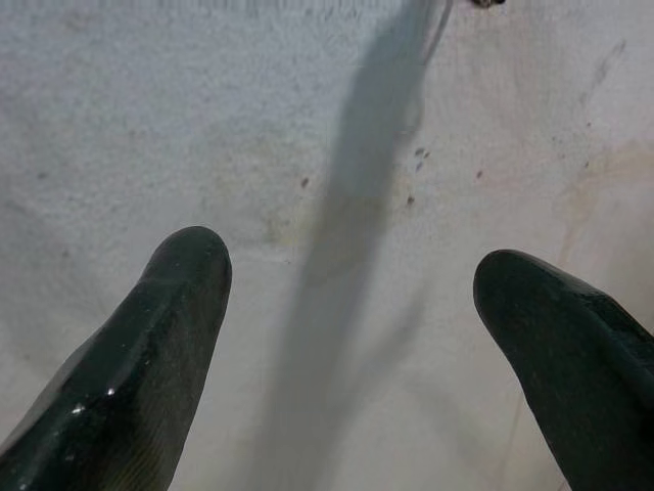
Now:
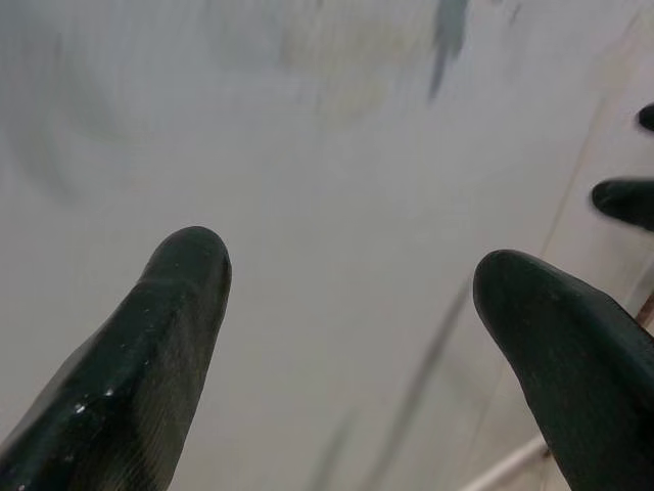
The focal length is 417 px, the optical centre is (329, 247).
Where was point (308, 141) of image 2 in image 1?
[291, 298]
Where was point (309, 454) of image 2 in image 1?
out of view
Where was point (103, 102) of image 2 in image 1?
[100, 291]
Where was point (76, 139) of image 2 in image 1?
[72, 324]
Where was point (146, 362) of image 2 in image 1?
on the gripper
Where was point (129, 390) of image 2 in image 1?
on the gripper
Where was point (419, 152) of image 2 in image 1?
[397, 293]
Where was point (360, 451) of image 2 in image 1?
out of view
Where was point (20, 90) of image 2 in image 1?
[25, 291]
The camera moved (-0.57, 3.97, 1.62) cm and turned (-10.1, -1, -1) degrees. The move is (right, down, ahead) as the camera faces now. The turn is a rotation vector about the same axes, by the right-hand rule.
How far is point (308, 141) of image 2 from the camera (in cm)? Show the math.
Match in image 1: (291, 298)
Lens distortion: small
Corrected for the turn = (291, 298) rotated by (10.1, 1, 1) degrees = (298, 224)
Disparity in y = 224 - 141 = 83 px
Pixels from centre = 224 - 247 = -23 px
Depth = (focal length * move down - pixels from centre * move ahead) / disparity = (417 * 3.97 - (-23) * 1.62) / 83 = (1655.49 - (-37.26)) / 83 = 1692.75 / 83 = 20.4 cm
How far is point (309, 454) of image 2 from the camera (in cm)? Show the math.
Match in image 1: out of view, so can't triangulate
Depth ≈ 38.0 cm
